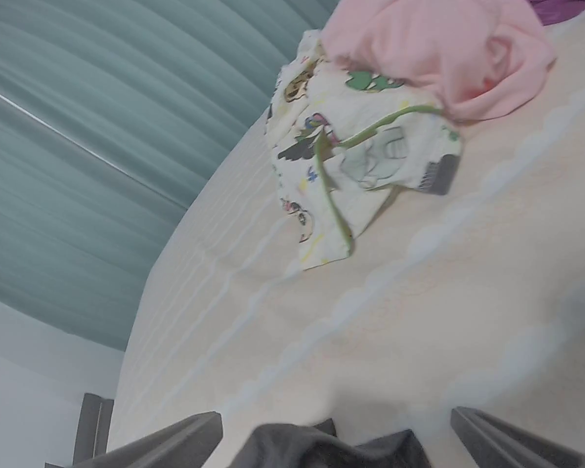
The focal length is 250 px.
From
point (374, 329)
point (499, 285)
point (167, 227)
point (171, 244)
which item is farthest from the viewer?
point (167, 227)

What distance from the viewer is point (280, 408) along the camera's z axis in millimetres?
140

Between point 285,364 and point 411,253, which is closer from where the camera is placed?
point 411,253

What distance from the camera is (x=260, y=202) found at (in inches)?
14.72

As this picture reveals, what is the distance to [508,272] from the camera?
8.5 centimetres

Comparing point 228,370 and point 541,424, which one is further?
point 228,370

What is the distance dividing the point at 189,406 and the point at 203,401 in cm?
4.0

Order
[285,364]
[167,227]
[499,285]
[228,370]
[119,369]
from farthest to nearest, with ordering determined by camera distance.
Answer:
[119,369], [167,227], [228,370], [285,364], [499,285]

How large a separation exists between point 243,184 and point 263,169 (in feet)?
0.245

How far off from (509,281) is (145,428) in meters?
0.523

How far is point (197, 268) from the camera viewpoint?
1.525ft

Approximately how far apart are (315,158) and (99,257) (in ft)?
6.362

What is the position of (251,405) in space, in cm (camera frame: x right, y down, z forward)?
(-3.4, 12.6, 16.2)

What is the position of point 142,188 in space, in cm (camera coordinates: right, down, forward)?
(-88.2, -29.4, 142.8)

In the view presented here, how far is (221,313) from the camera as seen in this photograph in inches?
11.11

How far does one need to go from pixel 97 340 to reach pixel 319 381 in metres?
2.663

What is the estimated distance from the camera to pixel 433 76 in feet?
0.455

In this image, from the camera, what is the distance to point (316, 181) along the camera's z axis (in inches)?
7.19

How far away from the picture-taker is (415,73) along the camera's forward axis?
0.146m

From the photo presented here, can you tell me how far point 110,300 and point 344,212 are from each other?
86.93 inches

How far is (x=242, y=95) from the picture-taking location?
1302 millimetres

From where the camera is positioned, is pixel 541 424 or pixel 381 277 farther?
pixel 381 277

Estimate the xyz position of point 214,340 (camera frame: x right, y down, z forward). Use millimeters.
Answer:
(-89, 115, 262)
